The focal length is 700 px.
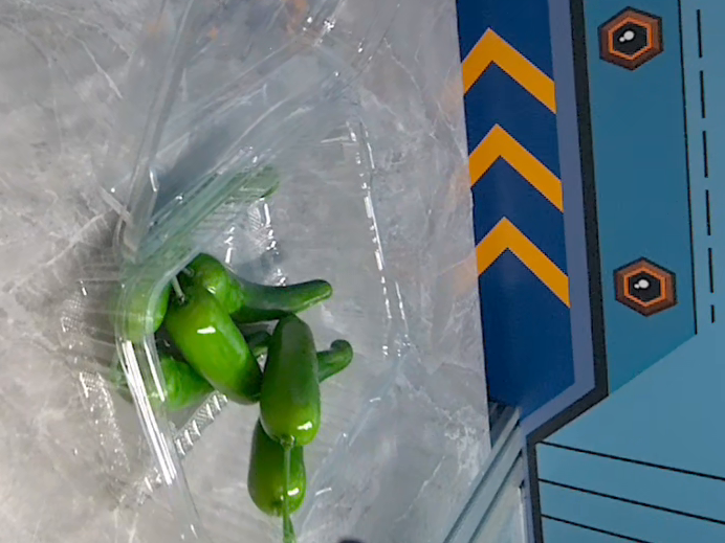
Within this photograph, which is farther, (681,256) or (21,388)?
(681,256)

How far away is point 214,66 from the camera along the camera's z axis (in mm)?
307

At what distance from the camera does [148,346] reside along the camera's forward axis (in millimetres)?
267

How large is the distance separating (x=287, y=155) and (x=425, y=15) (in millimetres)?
220

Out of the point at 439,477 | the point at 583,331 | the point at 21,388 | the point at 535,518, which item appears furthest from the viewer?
the point at 535,518

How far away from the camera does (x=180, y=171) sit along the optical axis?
290mm

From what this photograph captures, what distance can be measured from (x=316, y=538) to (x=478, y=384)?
0.922 feet

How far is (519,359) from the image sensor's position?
0.763 m

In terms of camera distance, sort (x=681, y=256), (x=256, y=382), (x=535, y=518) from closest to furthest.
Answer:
(x=256, y=382) < (x=681, y=256) < (x=535, y=518)

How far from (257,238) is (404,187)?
7.36 inches

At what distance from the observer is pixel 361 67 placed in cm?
44.7

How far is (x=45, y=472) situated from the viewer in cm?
23.3

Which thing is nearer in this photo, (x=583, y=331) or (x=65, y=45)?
(x=65, y=45)

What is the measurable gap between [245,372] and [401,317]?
240mm

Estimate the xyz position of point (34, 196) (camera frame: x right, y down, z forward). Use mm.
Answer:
(-111, -23, 220)

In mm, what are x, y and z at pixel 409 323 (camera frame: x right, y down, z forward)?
(25, 32, 525)

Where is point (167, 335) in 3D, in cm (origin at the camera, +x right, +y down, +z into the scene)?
(-7.8, 2.4, 27.6)

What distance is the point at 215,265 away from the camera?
0.279 meters

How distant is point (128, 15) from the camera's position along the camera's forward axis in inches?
10.12

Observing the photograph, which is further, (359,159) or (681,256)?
(681,256)

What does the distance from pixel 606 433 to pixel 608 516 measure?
0.249ft

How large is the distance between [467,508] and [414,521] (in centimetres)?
11.7

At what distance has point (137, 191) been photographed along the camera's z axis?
0.875ft
